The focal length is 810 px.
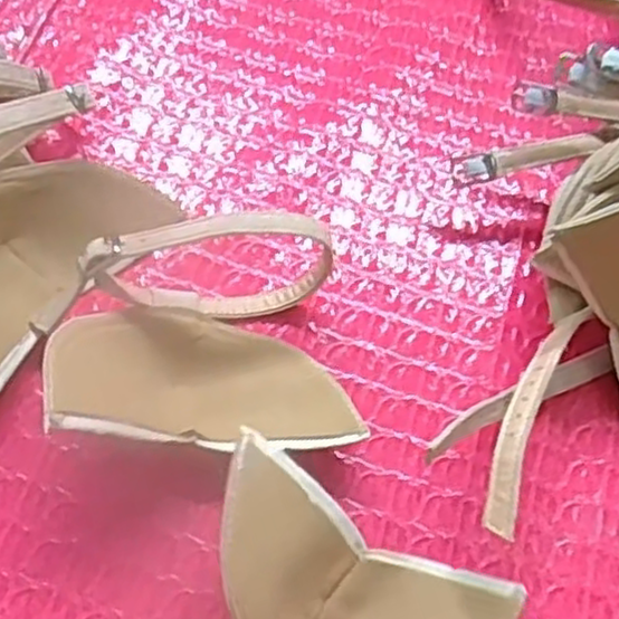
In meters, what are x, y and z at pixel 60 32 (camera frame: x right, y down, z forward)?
(-0.126, -0.140, 0.405)

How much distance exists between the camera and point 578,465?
1.084ft

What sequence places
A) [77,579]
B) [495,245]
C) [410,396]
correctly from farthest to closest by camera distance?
1. [495,245]
2. [410,396]
3. [77,579]

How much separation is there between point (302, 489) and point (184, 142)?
18.8 centimetres

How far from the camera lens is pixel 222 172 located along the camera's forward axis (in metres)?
0.378

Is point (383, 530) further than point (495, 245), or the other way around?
point (495, 245)

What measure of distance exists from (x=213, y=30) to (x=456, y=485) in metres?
0.257

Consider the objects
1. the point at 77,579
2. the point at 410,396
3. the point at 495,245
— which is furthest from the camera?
the point at 495,245

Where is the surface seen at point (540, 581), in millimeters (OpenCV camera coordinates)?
(86, 102, 309)

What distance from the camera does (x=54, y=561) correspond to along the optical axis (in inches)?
11.72

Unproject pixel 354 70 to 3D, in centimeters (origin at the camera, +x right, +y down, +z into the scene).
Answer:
(2.3, -12.1, 41.0)

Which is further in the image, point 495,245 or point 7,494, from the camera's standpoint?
point 495,245

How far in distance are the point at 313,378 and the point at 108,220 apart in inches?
4.58

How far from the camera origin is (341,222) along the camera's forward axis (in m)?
0.372

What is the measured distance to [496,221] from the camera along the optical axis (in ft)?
1.237

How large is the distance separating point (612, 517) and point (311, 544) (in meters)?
0.126

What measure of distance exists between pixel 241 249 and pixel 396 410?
3.87 inches

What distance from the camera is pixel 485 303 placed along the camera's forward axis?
358 mm

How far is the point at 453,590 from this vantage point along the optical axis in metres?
0.294

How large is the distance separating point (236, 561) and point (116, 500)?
7.4cm

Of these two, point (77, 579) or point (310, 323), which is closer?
point (77, 579)

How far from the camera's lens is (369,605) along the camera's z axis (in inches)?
11.31

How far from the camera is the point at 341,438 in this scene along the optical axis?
0.304 metres
